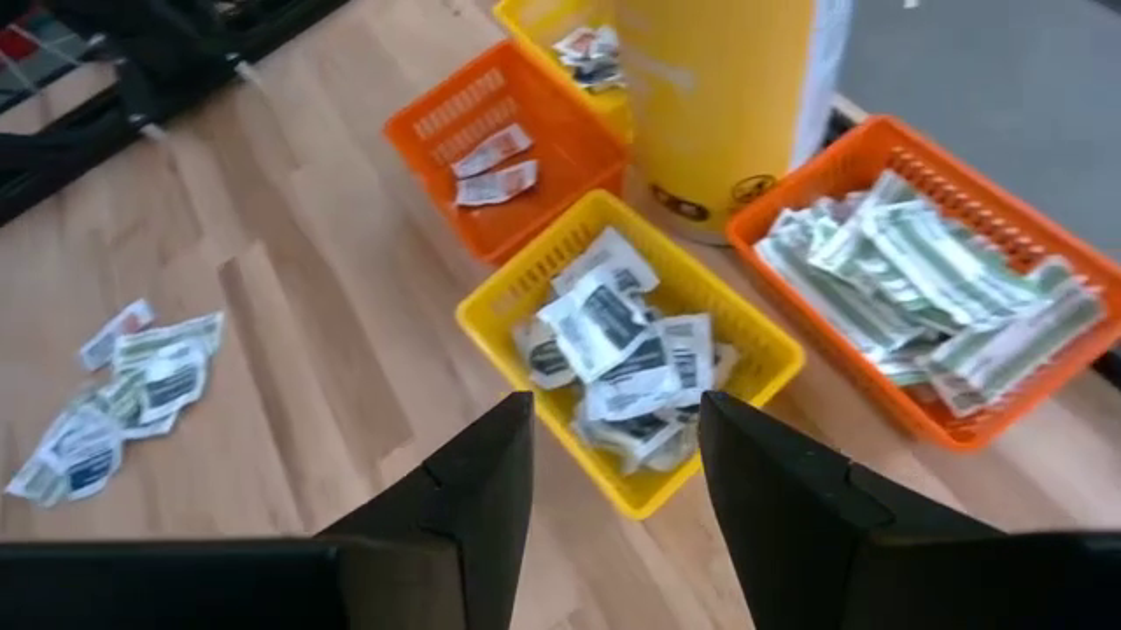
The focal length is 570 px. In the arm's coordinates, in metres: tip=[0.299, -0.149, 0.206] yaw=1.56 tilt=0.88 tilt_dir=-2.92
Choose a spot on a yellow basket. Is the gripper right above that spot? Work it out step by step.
Yellow basket: pixel (528, 256)
Spot straight below the gripper: (699, 541)
Gap right in the picture ~ -0.078 m
Gap up in the picture ~ 0.149 m
Picture right, in the arm's axes = (cos(yaw), sin(yaw)) = (cos(1.56), sin(1.56)) = (0.011, 1.000)
Picture up, in the arm's axes = (-sin(yaw), cos(yaw)) = (-1.000, 0.011)
Move = gap right * picture right + gap up * picture up = -0.078 * (0.011, 1.000) + 0.149 * (-1.000, 0.011) = (-0.150, -0.076) m
Target = tip + move = (0.299, -0.149) + (-0.150, -0.076) = (0.149, -0.225) m
Distance to move = sqrt((-0.150)**2 + (-0.076)**2) = 0.168 m
Lined up (within 0.02 m)? 0.168 >= 0.02, so no
